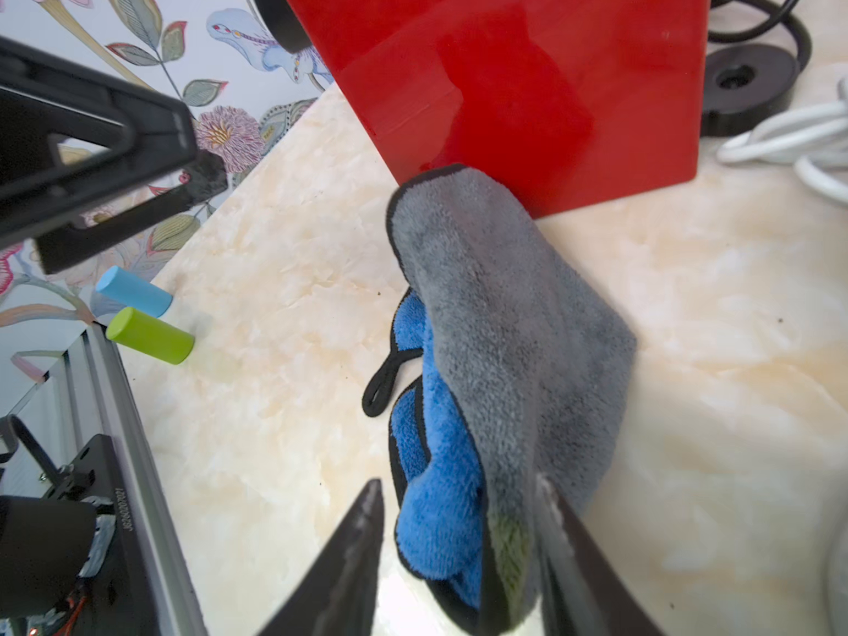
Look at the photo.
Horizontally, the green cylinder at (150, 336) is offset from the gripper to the left.
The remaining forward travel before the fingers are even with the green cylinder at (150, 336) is 21.5cm.
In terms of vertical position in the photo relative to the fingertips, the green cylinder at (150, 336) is further up.
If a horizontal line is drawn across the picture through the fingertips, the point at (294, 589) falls below it.
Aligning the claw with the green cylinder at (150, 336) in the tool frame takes 27.8cm to the left and 9.2cm down.
